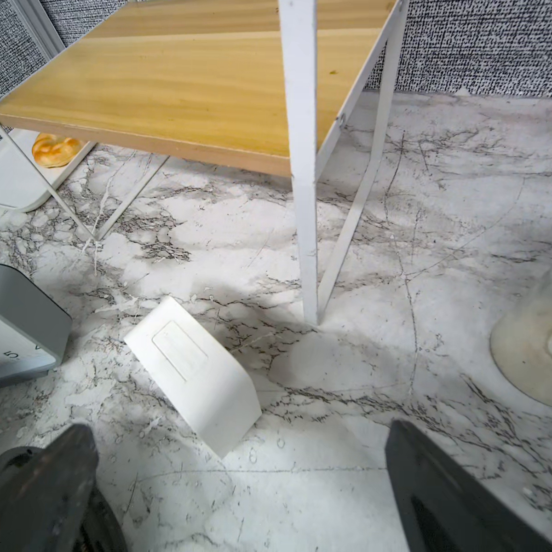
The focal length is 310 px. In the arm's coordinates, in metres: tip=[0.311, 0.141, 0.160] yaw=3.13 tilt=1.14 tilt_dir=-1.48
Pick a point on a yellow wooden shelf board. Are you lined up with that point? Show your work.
Yellow wooden shelf board: pixel (169, 83)
Going straight down, the gripper lands at: (288, 489)
Gap right in the picture ≈ -0.048 m
Gap up in the picture ≈ 0.207 m
Picture right, in the arm's axes = (cos(yaw), sin(yaw)) = (cos(3.13), sin(3.13)) = (-1.000, 0.012)
Picture up, in the arm's axes = (-sin(yaw), cos(yaw)) = (-0.012, -1.000)
Move = gap right × picture right + gap up × picture up = -0.048 × (-1.000, 0.012) + 0.207 × (-0.012, -1.000) = (0.046, -0.208) m
Goal = tip + move = (0.311, 0.141) + (0.046, -0.208) = (0.357, -0.067) m
Length of the move = √(0.046² + (-0.208)²) = 0.213 m
Lined up (within 0.02 m)? 0.213 ≥ 0.02, so no
